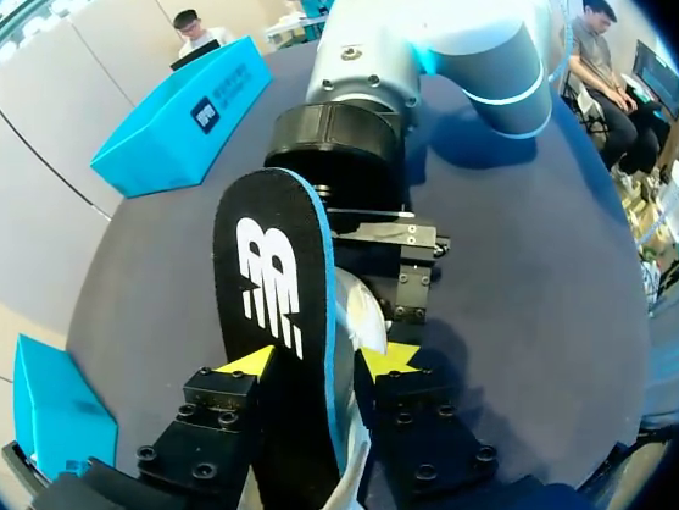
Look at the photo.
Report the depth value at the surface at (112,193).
About 1.15 m.

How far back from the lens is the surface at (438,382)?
Approximately 0.08 m.

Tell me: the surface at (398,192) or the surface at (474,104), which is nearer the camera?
That's the surface at (398,192).

